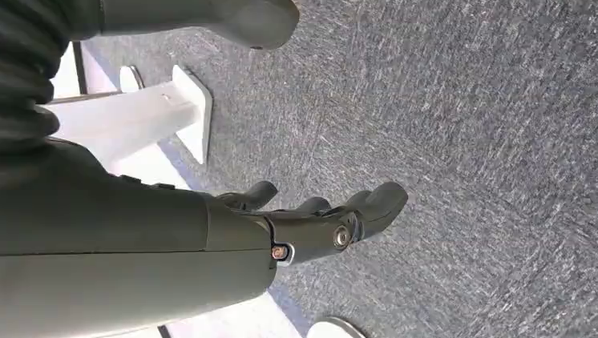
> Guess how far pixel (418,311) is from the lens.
Approximately 72.8 cm.
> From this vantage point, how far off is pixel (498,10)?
The depth is 47.5 cm.
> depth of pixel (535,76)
46.0 cm, roughly.
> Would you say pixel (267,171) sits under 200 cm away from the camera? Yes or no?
Yes.
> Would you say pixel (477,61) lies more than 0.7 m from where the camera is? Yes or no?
No.
